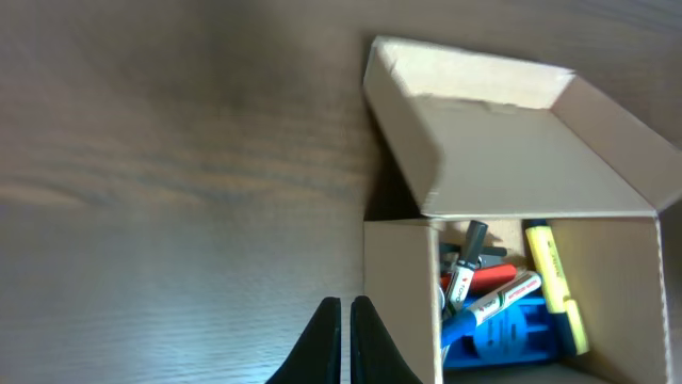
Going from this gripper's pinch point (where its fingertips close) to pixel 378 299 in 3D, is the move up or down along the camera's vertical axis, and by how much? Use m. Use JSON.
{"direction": "down", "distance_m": 0.043}

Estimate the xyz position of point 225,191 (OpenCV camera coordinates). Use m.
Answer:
(-0.085, -0.001, 0.249)

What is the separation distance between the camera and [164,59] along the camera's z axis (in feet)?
0.794

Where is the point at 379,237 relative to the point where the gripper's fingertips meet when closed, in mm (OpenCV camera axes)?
(27, -2, 152)

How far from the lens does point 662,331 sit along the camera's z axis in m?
0.238

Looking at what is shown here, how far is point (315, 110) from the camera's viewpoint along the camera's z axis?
27.4cm

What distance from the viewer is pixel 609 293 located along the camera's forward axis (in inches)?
10.66

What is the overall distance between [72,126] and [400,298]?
0.237m

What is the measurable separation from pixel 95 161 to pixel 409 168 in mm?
204

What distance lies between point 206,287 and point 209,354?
4.6 cm

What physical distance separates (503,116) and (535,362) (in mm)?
212

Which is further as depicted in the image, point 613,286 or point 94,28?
point 613,286

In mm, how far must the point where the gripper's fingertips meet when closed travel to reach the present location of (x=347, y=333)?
190

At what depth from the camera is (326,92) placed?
0.278 m

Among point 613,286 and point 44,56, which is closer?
point 44,56

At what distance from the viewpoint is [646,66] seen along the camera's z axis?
40.3cm

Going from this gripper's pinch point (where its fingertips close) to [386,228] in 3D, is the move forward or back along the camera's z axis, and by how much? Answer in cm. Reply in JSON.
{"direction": "forward", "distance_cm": 14.2}

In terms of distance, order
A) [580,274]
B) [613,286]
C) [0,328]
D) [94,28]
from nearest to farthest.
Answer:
[0,328] < [94,28] < [613,286] < [580,274]

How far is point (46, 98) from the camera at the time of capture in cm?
21.9

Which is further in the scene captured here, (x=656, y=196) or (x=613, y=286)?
(x=613, y=286)

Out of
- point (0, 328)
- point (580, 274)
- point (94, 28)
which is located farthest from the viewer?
point (580, 274)

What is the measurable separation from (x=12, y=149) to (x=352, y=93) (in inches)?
9.07

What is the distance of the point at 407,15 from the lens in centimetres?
30.6

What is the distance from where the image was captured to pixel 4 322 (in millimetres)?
205

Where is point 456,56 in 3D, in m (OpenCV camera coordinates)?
(0.091, -0.111, 0.279)

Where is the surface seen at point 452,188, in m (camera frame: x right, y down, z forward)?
(0.065, -0.003, 0.207)

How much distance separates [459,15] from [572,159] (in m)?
0.167
